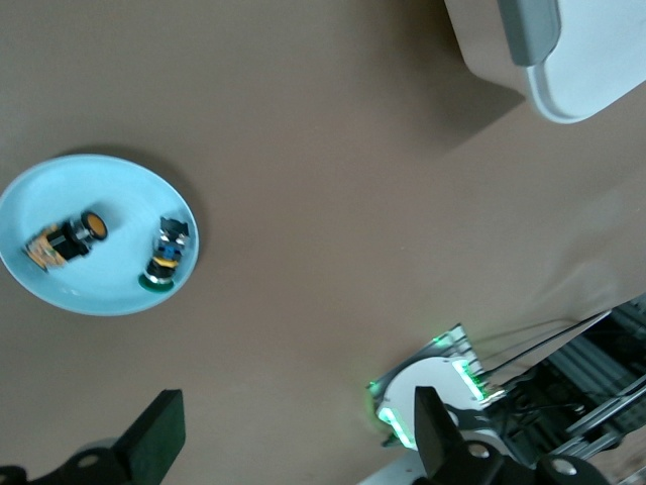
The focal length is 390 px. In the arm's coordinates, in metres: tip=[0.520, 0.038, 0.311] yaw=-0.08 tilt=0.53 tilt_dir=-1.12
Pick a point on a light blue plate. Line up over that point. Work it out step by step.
Light blue plate: pixel (97, 283)
Where the gripper would land: (232, 163)
Offset right in the image: about -0.169 m
Offset up in the image: about -0.119 m
Image right, in the arm's axes = (cos(yaw), sin(yaw)) = (cos(-0.08), sin(-0.08)) = (0.997, -0.080)
Image up, in the arm's axes = (-sin(yaw), cos(yaw)) = (0.080, 0.997)
Move = offset right * image right + offset up * image up = -0.169 * (0.997, -0.080) + (-0.119) * (0.080, 0.997) = (-0.178, -0.105) m
New position = tip + move = (0.520, 0.038) + (-0.178, -0.105) = (0.342, -0.067) m
Distance to move = sqrt((-0.178)^2 + (-0.105)^2) = 0.207 m
Lined up before the move (within 0.02 m)? 0.207 >= 0.02, so no
